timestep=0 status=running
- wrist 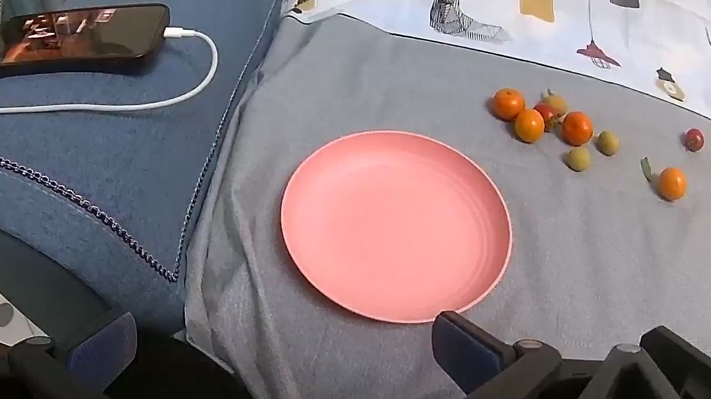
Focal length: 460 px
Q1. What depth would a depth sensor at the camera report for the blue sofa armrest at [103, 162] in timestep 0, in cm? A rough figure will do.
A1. 27 cm

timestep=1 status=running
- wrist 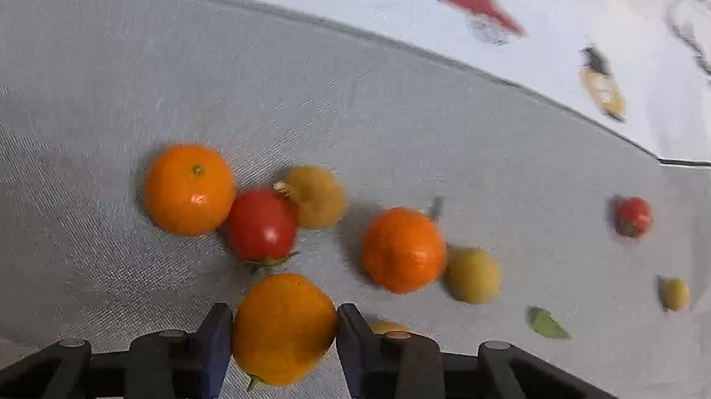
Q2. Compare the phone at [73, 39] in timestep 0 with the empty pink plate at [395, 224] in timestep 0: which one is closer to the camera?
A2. the phone

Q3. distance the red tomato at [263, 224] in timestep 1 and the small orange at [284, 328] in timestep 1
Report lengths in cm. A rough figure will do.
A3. 7 cm

